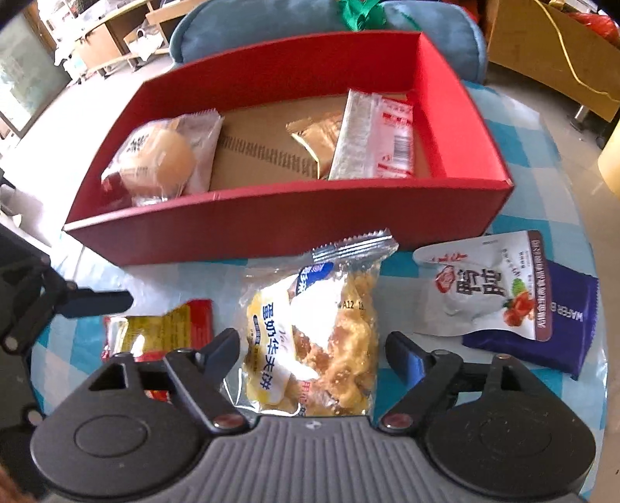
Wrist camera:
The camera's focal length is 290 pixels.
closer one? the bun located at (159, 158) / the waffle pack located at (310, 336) the waffle pack
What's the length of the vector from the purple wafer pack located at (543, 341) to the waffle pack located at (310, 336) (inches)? 5.2in
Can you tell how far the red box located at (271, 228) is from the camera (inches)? 6.0in
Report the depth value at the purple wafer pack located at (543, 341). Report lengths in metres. 0.120m
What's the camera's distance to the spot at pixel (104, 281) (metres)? 0.203m
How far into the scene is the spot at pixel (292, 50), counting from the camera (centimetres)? 19.8cm
